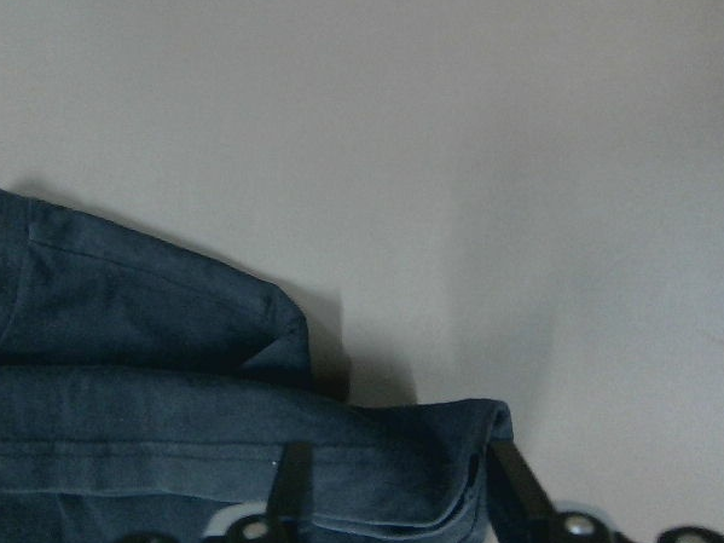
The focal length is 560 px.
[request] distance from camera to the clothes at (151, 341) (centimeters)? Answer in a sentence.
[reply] The estimated depth of the clothes at (151, 341) from the camera is 23.7 cm.
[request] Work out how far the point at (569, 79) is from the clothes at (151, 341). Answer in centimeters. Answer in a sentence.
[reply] The distance separating the point at (569, 79) and the clothes at (151, 341) is roughly 21.0 cm.
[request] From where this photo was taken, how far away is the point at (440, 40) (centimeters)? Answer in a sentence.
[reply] Measured from the camera, the point at (440, 40) is 24.7 cm away.
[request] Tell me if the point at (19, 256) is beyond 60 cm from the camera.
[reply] Nope.
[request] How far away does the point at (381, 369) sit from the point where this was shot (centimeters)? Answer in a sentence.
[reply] From the viewpoint of this photo, the point at (381, 369) is 23.1 cm away.
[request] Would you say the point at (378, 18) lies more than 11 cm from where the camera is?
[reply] Yep.
